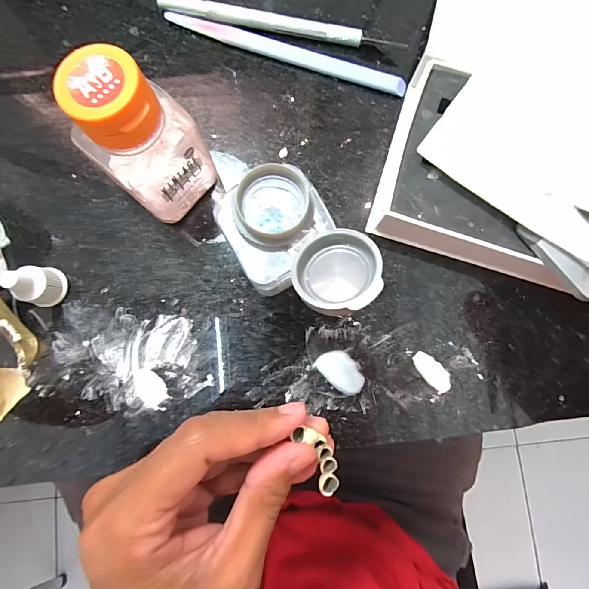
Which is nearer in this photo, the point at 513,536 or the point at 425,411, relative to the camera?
the point at 425,411

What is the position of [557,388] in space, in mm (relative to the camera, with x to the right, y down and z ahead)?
(135, 48, 176)

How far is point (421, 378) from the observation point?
6.94 inches

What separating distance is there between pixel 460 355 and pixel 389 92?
0.15m

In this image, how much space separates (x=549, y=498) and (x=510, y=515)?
30.8cm

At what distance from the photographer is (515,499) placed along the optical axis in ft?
2.90

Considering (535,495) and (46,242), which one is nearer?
(46,242)

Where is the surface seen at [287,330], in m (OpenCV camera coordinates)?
(-0.004, 0.019, 0.178)

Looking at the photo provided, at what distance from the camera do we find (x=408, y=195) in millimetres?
164

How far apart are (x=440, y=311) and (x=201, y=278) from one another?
127 mm

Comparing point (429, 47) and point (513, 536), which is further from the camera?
point (513, 536)

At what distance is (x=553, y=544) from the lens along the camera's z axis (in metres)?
1.05

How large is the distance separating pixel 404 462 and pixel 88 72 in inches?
17.77

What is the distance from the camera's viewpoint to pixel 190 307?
0.18m

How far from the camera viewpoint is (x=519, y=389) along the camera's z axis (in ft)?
0.58

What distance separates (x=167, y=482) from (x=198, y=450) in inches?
0.54

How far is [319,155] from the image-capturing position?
190 mm

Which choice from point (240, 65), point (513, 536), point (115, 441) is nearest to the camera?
point (115, 441)

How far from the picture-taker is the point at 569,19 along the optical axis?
17.6 centimetres

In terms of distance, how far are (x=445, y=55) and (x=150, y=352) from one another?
21.3 centimetres

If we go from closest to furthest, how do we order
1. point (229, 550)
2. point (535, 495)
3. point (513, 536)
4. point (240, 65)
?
point (229, 550), point (240, 65), point (513, 536), point (535, 495)

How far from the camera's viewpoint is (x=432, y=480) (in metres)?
0.40

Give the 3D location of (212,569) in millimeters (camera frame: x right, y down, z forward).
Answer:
(-31, 104, 130)
